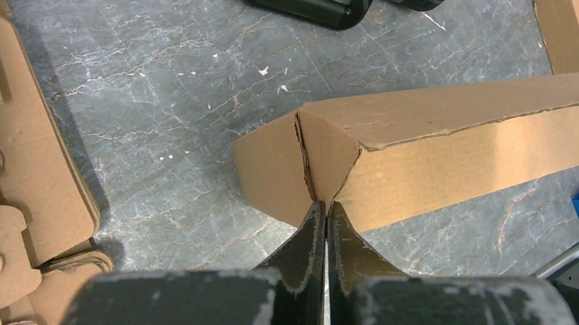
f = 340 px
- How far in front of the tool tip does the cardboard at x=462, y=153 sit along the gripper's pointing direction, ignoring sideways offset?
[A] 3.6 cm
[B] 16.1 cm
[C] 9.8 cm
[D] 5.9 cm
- [A]
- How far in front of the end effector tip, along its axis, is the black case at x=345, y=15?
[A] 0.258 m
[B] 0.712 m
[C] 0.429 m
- [A]
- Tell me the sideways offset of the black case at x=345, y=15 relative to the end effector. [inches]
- 0.7 in right
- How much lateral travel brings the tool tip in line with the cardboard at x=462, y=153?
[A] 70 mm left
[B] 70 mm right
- [B]
